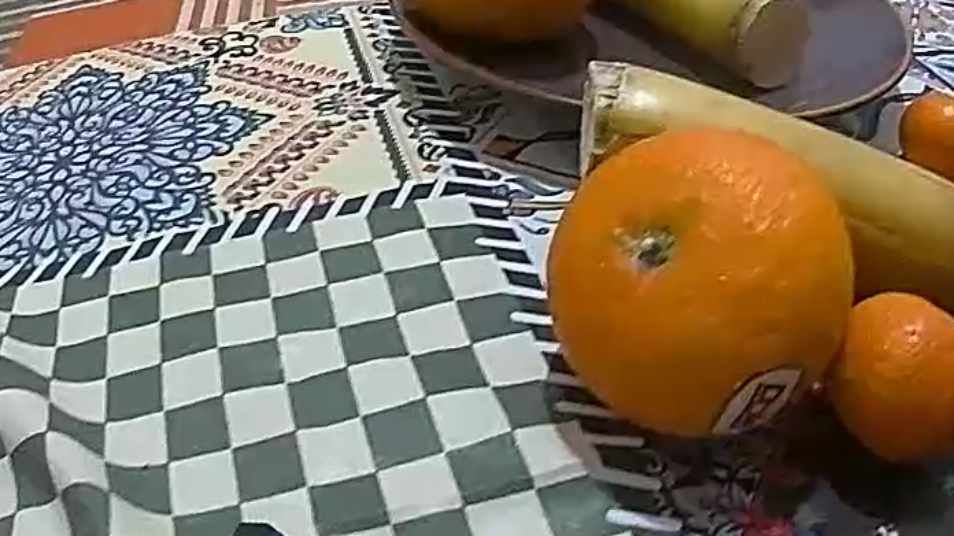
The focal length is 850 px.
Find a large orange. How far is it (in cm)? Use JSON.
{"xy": [701, 254], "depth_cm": 15.0}
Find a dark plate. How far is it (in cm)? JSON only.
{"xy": [861, 50], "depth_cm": 28.9}
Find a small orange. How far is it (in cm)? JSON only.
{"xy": [906, 383], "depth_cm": 15.8}
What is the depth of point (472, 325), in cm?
20.4
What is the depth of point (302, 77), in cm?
29.3
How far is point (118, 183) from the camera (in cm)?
24.3
